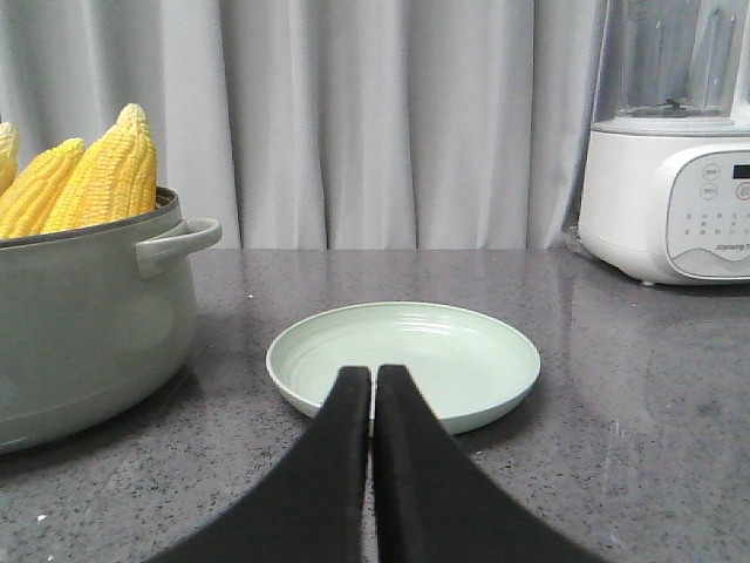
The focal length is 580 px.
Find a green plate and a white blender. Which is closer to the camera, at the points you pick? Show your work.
Green plate: pixel (457, 353), depth ≈ 46.3 cm
White blender: pixel (674, 199), depth ≈ 58.1 cm
Comparison: 46.3 < 58.1
Closer to the camera: green plate
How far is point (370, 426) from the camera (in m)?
0.102
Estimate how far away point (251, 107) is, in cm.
78.1
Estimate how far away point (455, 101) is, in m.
0.776
